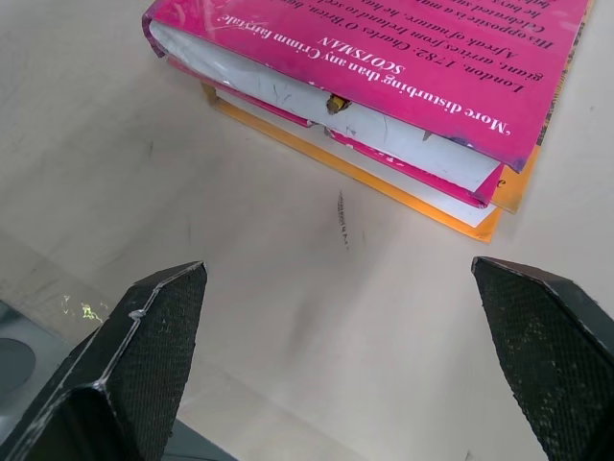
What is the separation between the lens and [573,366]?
0.211 ft

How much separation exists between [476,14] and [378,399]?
6.81 inches

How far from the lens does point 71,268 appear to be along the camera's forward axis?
0.176 metres

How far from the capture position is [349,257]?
0.596 ft

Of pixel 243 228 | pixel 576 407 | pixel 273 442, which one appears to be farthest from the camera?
pixel 243 228

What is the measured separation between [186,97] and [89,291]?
0.387 feet

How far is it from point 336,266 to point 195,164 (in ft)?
0.301

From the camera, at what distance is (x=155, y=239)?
18.2 cm

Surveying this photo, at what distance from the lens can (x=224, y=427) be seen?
152 millimetres

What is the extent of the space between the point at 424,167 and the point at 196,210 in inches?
4.33

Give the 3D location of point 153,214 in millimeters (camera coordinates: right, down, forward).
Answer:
(-74, -8, 187)

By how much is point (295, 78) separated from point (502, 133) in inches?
3.20

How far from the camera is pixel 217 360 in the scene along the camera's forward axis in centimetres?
16.1

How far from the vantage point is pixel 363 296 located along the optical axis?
0.174 meters

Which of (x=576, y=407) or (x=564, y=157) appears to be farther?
(x=564, y=157)

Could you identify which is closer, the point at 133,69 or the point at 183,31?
the point at 183,31

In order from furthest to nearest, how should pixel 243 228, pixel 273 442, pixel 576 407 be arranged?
pixel 243 228
pixel 273 442
pixel 576 407

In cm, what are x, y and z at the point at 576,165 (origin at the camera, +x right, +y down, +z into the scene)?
(14.8, -3.5, 20.2)

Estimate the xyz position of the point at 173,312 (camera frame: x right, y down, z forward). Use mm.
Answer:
(-28, 18, 81)

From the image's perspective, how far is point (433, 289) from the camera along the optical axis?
176 mm

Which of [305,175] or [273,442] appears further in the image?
[305,175]

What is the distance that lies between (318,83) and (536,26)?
0.105 metres

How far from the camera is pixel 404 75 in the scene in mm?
149
